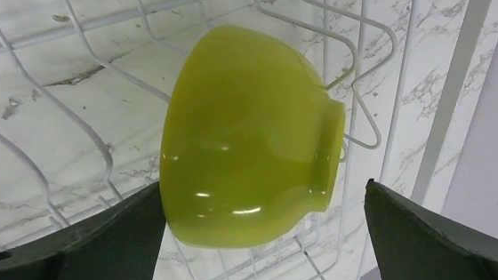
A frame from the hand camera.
Q1. Approach-axis distance from fingertips to the dish rack at pixel (91, 23), please. A rough figure will do.
A1. Roughly 8cm

Q2. does the lime green bowl at pixel (244, 150) fall within 4cm of gripper tips
Return a boolean.
A2. True

Q3. In this wrist-cam shot, is the dish rack at pixel (91, 23) on the left or the right side of the fingers?
A3. Left

